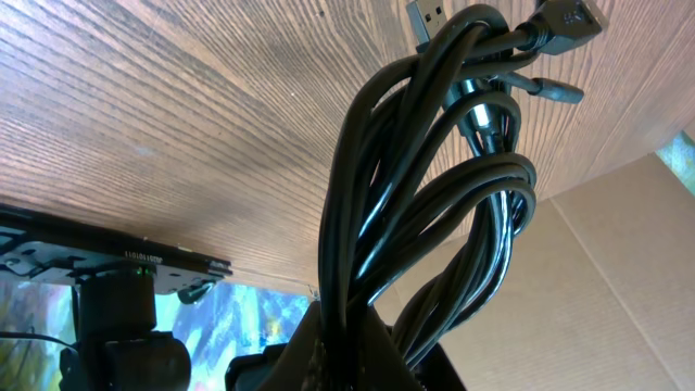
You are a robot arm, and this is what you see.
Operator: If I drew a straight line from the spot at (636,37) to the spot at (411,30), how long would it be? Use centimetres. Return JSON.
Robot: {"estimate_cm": 25.4}
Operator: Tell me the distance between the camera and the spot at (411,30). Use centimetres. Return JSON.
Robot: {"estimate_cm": 24.4}
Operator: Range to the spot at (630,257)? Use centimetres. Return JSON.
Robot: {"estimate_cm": 65.4}
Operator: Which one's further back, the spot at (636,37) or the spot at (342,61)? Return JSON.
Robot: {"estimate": "spot at (636,37)"}
